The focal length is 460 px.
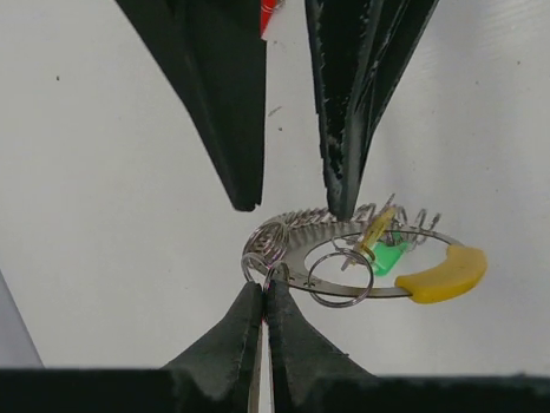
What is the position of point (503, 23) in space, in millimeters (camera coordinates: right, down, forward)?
(161, -129, 333)

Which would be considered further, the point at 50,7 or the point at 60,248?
the point at 60,248

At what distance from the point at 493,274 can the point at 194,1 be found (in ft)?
1.142

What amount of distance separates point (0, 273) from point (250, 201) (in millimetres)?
633

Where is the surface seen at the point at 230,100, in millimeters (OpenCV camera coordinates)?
(-13, -30, 135)

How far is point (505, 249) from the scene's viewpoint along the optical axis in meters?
0.371

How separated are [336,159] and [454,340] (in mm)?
343

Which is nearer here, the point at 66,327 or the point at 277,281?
the point at 277,281

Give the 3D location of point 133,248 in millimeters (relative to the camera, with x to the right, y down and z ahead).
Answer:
(-162, 48, 527)

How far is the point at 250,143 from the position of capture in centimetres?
15.0

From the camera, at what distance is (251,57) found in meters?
0.146

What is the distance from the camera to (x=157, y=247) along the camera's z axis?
1.681 ft

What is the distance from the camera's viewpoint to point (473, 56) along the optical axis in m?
0.346

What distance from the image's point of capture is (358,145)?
5.20 inches

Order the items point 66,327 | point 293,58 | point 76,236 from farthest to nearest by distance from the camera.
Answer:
point 66,327 → point 76,236 → point 293,58

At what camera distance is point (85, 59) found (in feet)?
1.583

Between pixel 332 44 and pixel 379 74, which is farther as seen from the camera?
pixel 379 74

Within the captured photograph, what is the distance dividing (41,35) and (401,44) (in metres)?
0.475

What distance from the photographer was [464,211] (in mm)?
376

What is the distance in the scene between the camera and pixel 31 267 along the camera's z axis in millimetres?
608

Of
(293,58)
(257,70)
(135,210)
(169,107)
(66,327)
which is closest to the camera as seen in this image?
(257,70)

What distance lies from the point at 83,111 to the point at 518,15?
16.34 inches

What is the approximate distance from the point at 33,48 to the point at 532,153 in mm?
498
